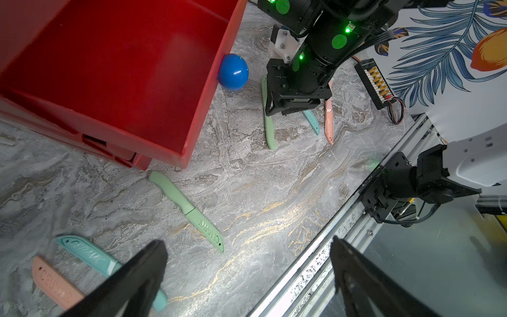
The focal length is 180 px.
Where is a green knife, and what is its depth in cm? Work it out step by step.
Pixel: (198, 219)
Endpoints: (151, 172), (223, 245)
Apparent size = √((223 − 151)² + (245 − 172)²) = 103 px
Actual size ≈ 16.3 cm
Depth = focal length × actual size ÷ apparent size = 180 × 16.3 ÷ 103 = 28.5 cm
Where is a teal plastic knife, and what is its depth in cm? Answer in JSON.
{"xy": [76, 245], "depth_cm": 24.1}
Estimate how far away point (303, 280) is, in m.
0.324
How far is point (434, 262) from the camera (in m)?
0.424
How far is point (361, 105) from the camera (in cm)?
48.8
